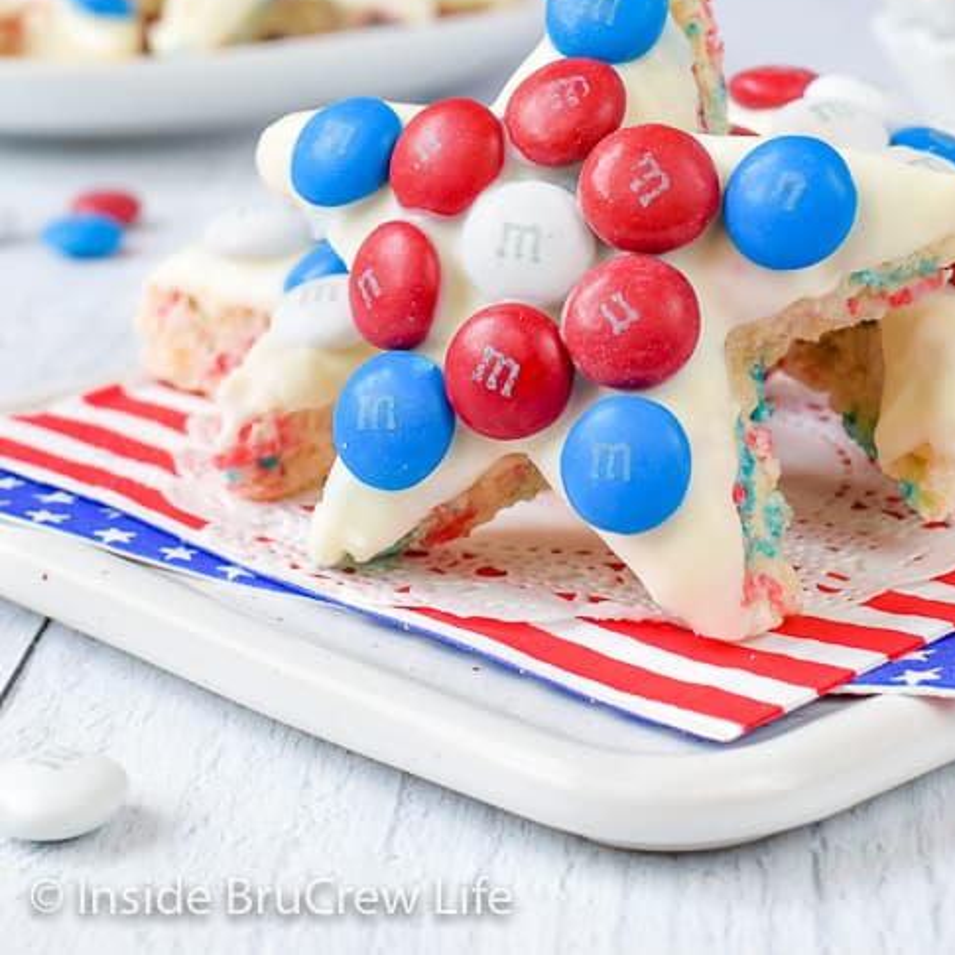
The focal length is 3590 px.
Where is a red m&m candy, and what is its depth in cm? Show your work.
Position in the image: (648, 190)
Opposite edges: (579, 193), (717, 184)
Span in pixels = √((717 − 579)² + (193 − 184)²) = 138 px
Actual span ≈ 1.3 cm
Distance from the camera = focal length × actual span / span in pixels = 3590 × 1.3 / 138 = 33.8 cm
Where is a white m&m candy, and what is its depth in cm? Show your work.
Position in the image: (526, 243)
Opposite edges: (461, 239), (593, 247)
Span in pixels = √((593 − 461)² + (247 − 239)²) = 132 px
Actual span ≈ 1.3 cm
Distance from the camera = focal length × actual span / span in pixels = 3590 × 1.3 / 132 = 35.4 cm
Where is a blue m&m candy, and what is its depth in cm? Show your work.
Position in the image: (790, 203)
Opposite edges: (747, 256), (833, 148)
Span in pixels = √((833 − 747)² + (256 − 148)²) = 138 px
Actual span ≈ 1.3 cm
Distance from the camera = focal length × actual span / span in pixels = 3590 × 1.3 / 138 = 33.8 cm
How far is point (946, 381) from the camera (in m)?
0.366
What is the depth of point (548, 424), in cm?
35.0
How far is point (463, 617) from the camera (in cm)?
35.1
